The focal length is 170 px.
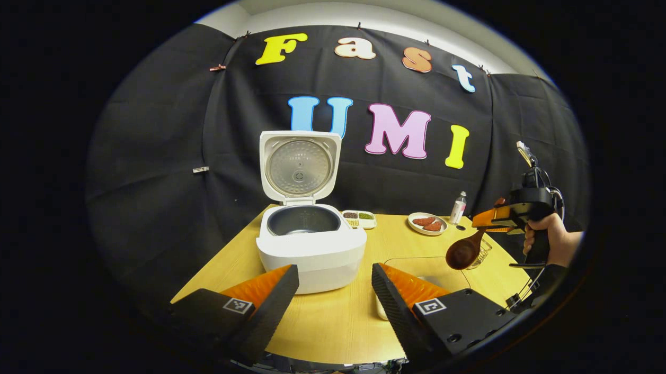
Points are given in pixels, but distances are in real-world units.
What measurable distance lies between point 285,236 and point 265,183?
0.24 m

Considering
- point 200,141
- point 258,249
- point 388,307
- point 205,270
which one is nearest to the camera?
point 388,307

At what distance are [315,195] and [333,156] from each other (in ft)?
0.52

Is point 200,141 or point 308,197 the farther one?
point 200,141

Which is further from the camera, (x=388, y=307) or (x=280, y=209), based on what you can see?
(x=280, y=209)

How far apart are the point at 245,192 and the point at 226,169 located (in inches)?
7.60

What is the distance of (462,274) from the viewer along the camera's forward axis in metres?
0.36

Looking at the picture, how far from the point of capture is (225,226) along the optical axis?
0.87m

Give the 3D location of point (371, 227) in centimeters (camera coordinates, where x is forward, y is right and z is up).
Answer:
(69.1, 16.5, -19.5)

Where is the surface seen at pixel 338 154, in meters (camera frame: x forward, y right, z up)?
(0.500, 0.017, 0.112)

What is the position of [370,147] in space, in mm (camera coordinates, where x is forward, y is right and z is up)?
(813, 185, 224)

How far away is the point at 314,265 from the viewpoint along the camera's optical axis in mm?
286

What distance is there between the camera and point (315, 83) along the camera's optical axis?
70.4 centimetres

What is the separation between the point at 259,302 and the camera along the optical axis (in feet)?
0.24

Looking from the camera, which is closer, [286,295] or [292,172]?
[286,295]

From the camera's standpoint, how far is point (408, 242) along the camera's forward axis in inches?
23.17

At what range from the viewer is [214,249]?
2.665 ft

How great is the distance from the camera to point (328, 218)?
51.0cm

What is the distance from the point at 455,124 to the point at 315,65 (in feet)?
2.86

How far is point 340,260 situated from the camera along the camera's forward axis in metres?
0.30

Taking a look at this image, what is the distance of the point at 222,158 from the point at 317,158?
0.65m

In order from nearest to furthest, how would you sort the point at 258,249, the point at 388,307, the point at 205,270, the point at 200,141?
the point at 388,307 → the point at 258,249 → the point at 205,270 → the point at 200,141

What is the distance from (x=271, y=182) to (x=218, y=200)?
612 mm
